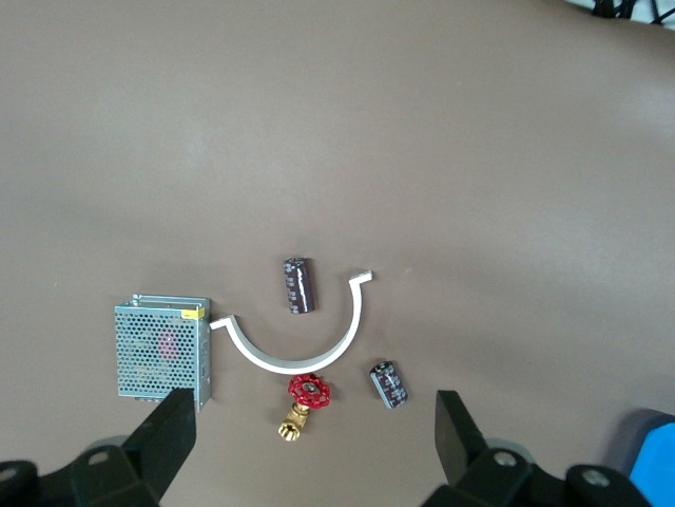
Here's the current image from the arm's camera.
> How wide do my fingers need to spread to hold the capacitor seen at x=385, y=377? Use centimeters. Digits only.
3.0
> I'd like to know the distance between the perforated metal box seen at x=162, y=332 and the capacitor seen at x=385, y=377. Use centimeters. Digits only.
26.2
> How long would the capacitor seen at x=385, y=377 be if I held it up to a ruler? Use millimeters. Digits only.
53
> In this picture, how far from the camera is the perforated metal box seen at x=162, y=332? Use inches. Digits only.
18.4
